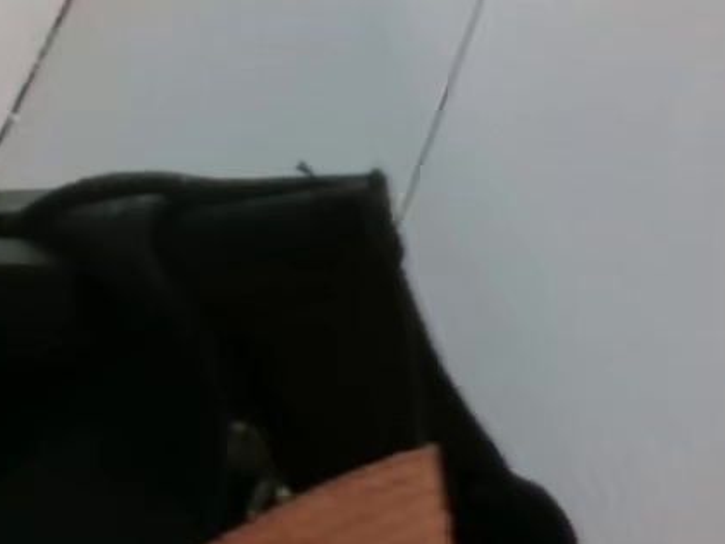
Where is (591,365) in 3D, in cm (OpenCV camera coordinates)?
(11.8, 4.8, 53.7)

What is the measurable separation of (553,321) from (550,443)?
0.221 feet

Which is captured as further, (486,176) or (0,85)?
(0,85)

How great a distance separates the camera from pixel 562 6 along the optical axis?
2.122 ft

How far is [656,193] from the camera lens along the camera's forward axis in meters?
0.56

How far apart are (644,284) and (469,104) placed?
0.17 metres

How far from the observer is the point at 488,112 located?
0.64 meters

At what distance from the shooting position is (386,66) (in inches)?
27.02

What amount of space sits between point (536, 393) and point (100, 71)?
17.82 inches

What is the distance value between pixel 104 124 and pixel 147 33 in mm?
79

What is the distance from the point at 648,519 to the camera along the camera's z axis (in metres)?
0.49

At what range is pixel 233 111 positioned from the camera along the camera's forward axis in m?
0.73

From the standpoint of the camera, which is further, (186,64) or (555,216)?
(186,64)

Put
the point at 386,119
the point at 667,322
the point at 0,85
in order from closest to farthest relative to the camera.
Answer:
the point at 667,322 → the point at 386,119 → the point at 0,85

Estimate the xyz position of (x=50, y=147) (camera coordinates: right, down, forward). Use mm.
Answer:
(-240, -96, 805)

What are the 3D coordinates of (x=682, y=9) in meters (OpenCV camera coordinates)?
(0.183, -0.150, 0.609)

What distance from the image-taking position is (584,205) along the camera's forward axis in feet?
1.90

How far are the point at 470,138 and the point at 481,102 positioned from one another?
0.083ft

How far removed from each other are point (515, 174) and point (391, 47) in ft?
0.47

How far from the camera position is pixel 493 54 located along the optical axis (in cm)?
65.3

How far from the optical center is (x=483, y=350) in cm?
56.7

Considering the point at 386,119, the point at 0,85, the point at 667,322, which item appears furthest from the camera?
the point at 0,85

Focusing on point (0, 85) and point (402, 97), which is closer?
point (402, 97)
